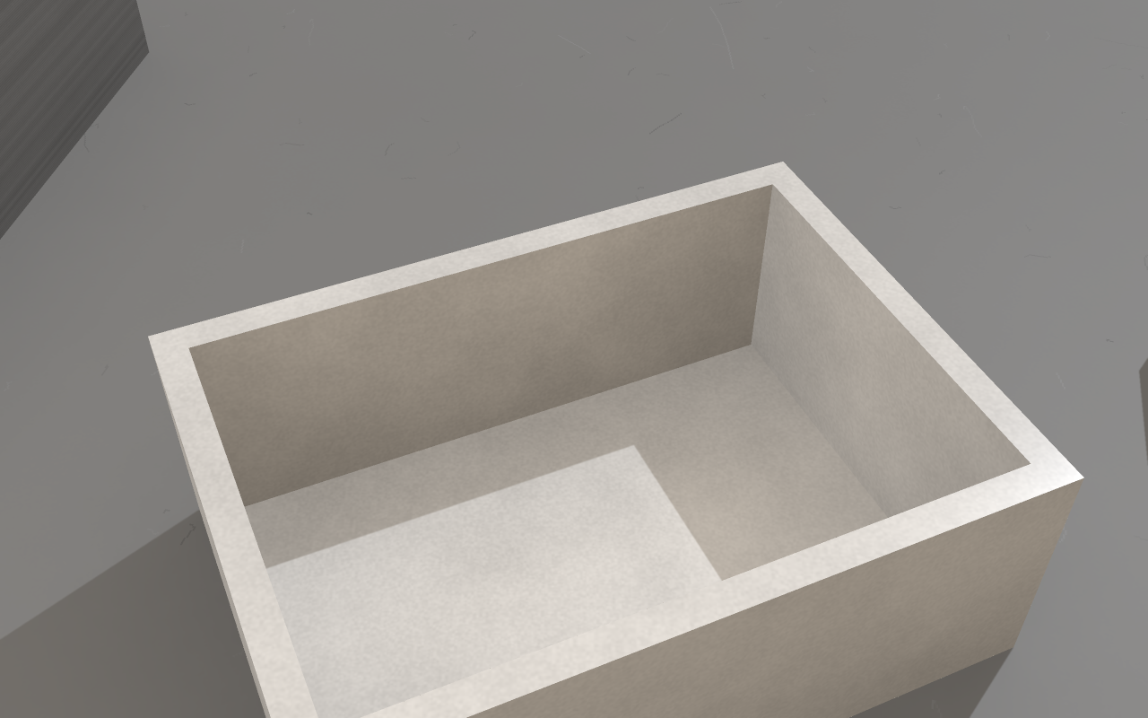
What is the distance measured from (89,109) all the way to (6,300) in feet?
0.229

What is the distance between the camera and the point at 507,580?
9.36 inches

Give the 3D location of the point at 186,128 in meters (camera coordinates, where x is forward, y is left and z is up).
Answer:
(0.344, 0.100, 0.060)

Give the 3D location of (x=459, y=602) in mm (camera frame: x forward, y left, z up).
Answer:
(234, 20, -43)

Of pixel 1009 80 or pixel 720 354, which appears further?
pixel 1009 80

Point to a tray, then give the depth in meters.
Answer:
(614,475), 0.256 meters

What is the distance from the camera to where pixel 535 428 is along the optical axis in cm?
26.4

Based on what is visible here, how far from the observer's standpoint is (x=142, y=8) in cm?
38.8

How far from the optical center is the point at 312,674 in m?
0.224

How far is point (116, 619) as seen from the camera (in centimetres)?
23.5

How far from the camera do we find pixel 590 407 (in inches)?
10.58

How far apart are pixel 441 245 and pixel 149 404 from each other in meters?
0.077

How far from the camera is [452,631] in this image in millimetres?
230

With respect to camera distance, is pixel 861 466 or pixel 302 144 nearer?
pixel 861 466

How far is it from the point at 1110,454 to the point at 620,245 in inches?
4.24

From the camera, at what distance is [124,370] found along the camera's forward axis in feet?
0.918

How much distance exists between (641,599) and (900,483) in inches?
2.03
